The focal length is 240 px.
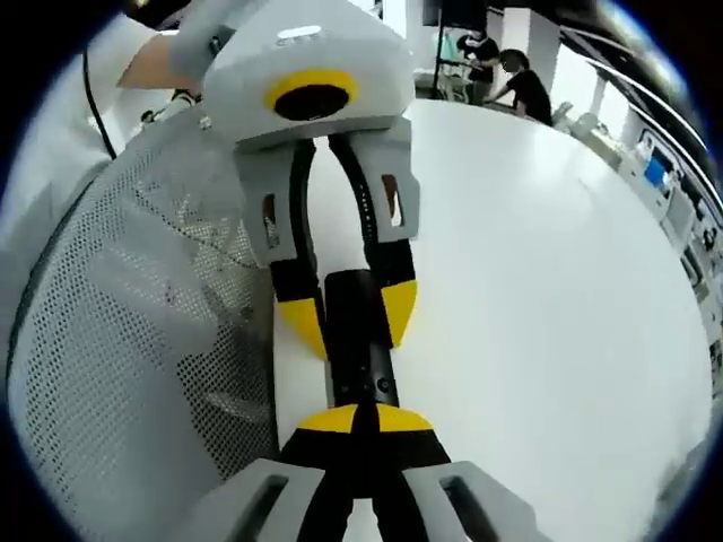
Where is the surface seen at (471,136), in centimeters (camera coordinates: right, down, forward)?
(21.5, -30.7, 36.7)

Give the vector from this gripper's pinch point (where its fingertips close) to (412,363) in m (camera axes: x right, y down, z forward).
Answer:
(0.021, -0.007, 0.023)

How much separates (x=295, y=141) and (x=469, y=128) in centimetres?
49.5

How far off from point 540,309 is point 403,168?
0.166m

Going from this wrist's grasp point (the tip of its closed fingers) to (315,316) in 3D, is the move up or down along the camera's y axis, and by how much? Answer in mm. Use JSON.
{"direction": "up", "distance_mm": 40}

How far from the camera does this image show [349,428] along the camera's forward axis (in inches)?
3.19

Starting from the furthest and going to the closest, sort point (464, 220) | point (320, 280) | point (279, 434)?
point (464, 220)
point (320, 280)
point (279, 434)

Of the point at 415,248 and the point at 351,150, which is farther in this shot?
the point at 415,248

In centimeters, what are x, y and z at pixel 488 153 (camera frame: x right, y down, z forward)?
(21.8, -24.0, 32.5)

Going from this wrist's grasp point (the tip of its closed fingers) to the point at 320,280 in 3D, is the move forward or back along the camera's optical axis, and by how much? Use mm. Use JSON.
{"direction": "forward", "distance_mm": 60}

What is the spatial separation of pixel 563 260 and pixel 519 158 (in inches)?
10.22

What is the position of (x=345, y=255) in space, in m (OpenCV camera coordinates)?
(-0.016, -0.029, 0.201)

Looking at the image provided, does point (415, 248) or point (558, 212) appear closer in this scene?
point (415, 248)

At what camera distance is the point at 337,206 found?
9.36 inches

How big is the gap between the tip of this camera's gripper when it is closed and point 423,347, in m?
0.044

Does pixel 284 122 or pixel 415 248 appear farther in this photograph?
pixel 415 248

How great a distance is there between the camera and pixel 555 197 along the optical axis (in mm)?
262

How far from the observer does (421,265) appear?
193mm

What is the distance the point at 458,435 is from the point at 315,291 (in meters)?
0.126

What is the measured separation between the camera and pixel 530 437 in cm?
11.4

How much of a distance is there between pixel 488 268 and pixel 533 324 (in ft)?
0.211

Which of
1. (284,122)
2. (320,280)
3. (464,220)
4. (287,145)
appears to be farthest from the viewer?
(464,220)

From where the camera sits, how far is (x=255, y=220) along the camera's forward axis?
107 millimetres

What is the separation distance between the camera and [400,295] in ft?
0.432

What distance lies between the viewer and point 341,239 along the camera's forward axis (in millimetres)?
211

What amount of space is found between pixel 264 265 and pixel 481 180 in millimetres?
294

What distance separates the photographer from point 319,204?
0.240m
